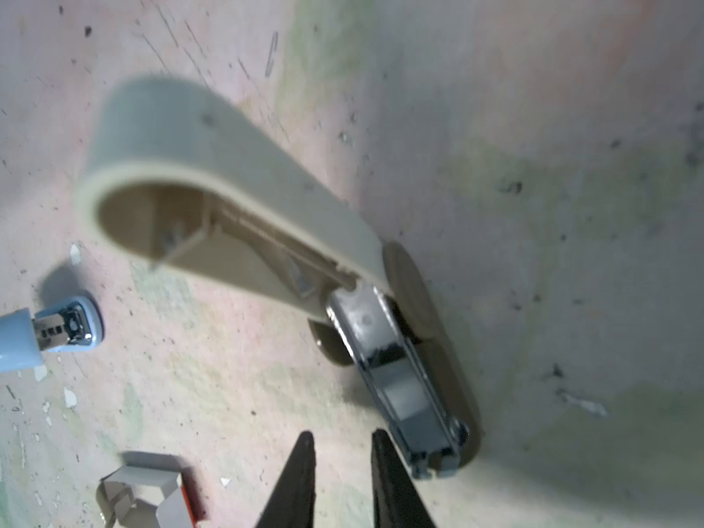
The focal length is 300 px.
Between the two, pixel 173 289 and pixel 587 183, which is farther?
pixel 173 289

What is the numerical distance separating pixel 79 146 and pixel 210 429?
14.2 centimetres

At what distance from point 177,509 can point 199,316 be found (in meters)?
0.09

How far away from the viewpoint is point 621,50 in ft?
0.23

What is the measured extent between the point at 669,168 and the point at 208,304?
0.483ft

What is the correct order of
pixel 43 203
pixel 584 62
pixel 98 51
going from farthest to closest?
pixel 43 203, pixel 98 51, pixel 584 62

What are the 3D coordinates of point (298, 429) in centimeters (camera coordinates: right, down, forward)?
(-2.2, 6.3, 11.7)

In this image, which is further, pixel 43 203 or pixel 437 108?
pixel 43 203

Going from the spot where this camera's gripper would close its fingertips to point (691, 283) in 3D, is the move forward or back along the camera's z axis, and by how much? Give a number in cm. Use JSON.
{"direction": "back", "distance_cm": 2.1}

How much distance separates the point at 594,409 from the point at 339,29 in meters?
0.12

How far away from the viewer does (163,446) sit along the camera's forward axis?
15.1 cm

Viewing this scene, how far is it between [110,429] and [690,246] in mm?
261

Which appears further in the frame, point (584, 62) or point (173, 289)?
point (173, 289)

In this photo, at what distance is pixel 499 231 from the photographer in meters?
0.08

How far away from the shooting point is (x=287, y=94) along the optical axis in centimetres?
9.9

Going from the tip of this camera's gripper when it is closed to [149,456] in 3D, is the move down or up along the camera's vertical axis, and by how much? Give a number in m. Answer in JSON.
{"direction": "down", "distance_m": 0.047}

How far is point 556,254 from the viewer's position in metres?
0.08

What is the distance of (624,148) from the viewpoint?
0.07 meters

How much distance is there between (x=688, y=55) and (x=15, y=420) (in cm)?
39.6

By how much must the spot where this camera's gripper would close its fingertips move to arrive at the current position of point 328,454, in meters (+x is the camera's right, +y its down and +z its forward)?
(-0.004, 0.016, 0.022)

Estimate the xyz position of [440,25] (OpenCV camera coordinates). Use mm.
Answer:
(23, -58, 81)

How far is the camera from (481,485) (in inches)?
3.71

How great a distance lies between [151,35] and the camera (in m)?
0.12

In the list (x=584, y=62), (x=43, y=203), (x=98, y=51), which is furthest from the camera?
(x=43, y=203)

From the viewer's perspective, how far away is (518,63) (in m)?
0.08

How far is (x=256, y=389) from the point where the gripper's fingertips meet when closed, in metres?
0.05

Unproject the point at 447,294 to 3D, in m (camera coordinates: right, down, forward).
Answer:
(0.028, 0.009, 0.090)
